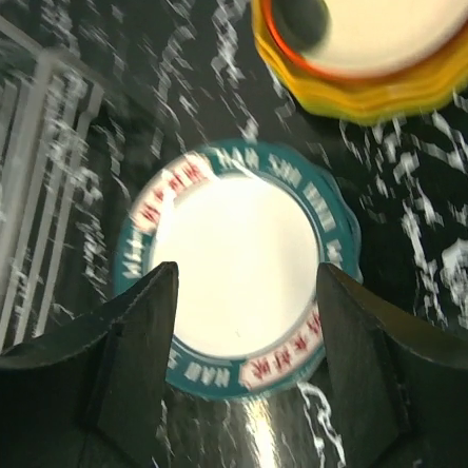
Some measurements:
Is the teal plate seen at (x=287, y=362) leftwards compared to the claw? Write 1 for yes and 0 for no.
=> 0
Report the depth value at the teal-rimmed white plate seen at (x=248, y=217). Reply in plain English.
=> Approximately 13.4 inches.
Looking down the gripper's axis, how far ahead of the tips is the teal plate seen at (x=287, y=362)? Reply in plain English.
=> Roughly 1.2 inches ahead of the tips.
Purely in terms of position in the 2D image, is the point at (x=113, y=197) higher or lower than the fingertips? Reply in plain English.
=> The point at (x=113, y=197) is higher in the 2D image.
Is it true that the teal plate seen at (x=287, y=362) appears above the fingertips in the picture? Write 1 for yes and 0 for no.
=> 0.
